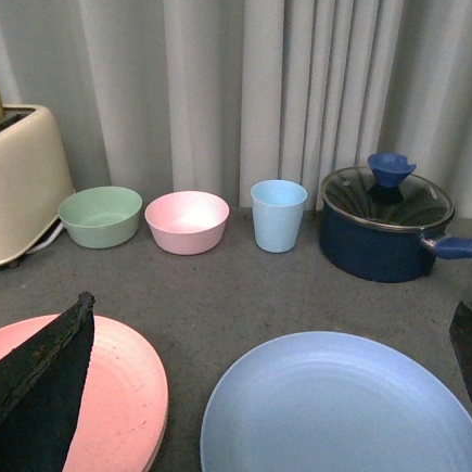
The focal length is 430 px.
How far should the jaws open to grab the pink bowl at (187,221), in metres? 0.112 m
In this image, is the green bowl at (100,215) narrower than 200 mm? Yes
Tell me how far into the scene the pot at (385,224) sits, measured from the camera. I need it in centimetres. 50.6 cm
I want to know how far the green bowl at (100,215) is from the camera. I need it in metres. 0.659 m
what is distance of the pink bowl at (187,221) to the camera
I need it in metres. 0.645 m
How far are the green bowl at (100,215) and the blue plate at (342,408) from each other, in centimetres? 44.3 cm
